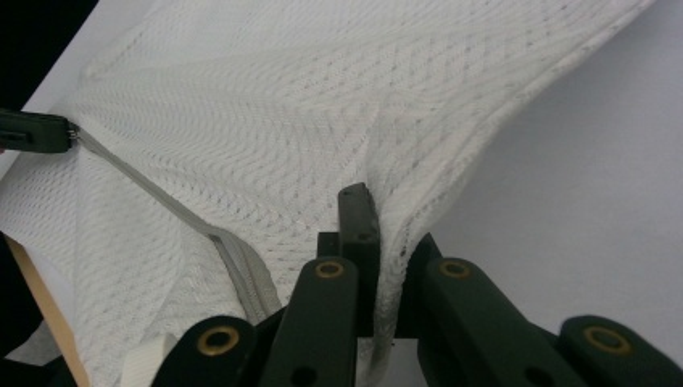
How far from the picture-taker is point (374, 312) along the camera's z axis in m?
0.082

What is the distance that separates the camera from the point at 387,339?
0.269 feet

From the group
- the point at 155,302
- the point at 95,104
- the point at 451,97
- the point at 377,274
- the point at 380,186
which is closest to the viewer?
the point at 377,274

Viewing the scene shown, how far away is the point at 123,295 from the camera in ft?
0.645

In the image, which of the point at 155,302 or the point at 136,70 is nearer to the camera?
the point at 155,302

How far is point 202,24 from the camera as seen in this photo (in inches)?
10.95

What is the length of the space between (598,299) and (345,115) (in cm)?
12.5

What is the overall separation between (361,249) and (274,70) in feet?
0.532

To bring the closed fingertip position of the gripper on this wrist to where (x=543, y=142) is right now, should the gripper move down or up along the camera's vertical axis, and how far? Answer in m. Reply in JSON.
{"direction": "up", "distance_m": 0.028}

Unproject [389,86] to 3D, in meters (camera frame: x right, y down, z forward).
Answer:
(0.024, -0.053, 0.170)

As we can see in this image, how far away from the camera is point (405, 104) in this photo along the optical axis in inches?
6.30

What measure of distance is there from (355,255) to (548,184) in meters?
0.090

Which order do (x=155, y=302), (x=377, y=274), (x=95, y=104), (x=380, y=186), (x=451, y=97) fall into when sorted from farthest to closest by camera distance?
(x=95, y=104) → (x=155, y=302) → (x=451, y=97) → (x=380, y=186) → (x=377, y=274)

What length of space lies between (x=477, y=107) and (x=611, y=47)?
2.43 inches

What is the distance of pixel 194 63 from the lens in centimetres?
25.5

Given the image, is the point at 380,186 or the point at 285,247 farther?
the point at 285,247

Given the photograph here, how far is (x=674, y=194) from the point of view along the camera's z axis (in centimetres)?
11.3

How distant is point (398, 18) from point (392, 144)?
3.73 inches

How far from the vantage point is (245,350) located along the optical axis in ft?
0.177

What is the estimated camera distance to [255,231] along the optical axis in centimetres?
17.6

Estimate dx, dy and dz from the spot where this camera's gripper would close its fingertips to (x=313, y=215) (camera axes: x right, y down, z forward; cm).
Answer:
(-2.2, 0.1, 5.2)

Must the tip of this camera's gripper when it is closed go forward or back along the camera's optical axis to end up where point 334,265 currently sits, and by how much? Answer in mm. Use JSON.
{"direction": "back", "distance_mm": 37}

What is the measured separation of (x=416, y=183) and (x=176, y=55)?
0.260 m

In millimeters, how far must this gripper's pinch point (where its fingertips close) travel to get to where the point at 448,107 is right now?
60

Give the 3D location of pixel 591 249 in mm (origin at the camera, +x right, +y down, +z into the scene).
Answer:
(84, 18, 116)

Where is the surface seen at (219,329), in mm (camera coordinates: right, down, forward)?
(-20, 23, 58)

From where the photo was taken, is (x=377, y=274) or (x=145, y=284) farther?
(x=145, y=284)
